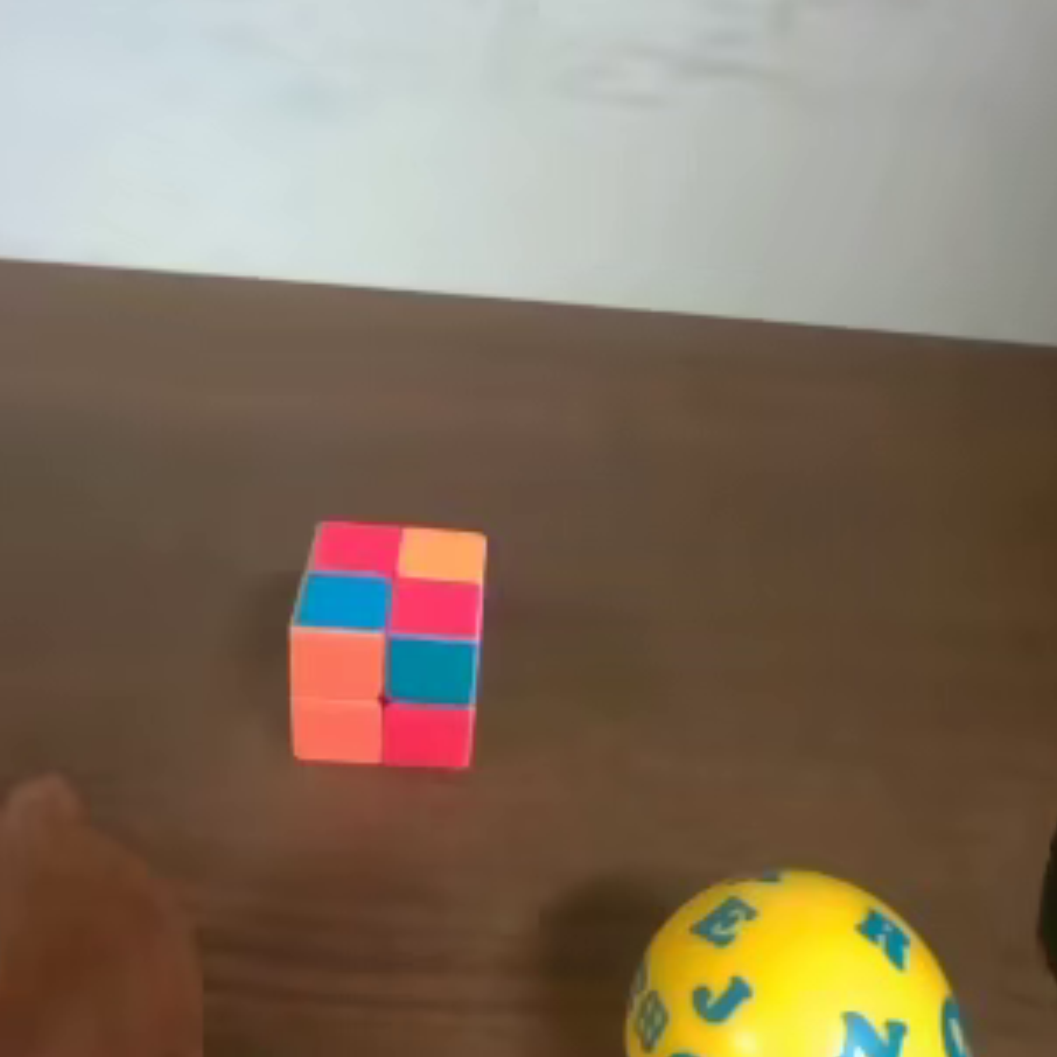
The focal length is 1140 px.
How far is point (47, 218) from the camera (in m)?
0.605
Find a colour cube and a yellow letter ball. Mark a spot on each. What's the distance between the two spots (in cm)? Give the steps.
Colour cube: at (386, 621), depth ≈ 30.7 cm
Yellow letter ball: at (792, 985), depth ≈ 20.6 cm
Difference across the image ≈ 10.0 cm
Depth difference = 30.7 - 20.6 = 10.1 cm
Straight-line distance = √(difference across the image² + depth difference²) = √(10.0² + 10.1²) = 14.2 cm
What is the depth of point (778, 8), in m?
0.553
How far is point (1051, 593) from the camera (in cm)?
43.7
